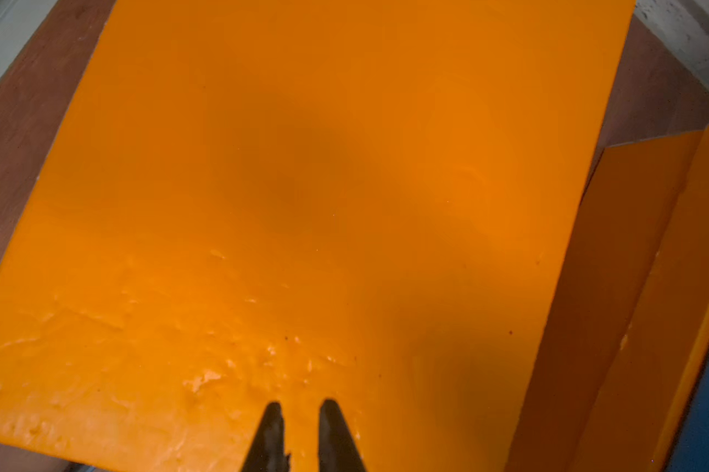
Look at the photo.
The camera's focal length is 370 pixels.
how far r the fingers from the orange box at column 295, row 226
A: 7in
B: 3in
B
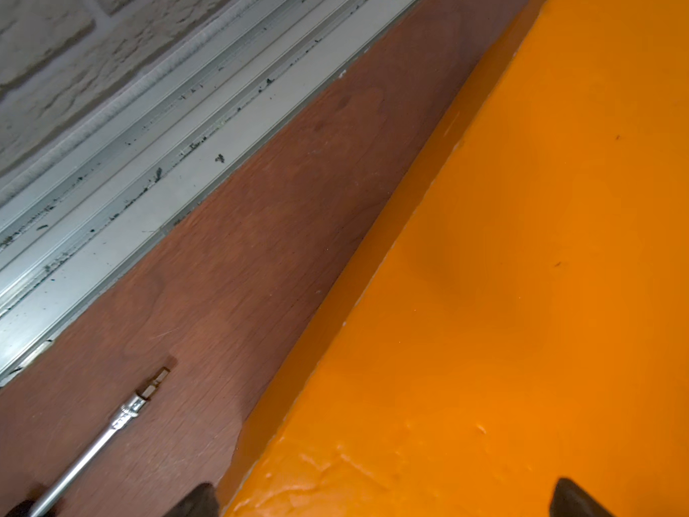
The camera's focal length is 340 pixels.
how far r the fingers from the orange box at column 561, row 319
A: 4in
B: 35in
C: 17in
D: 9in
A
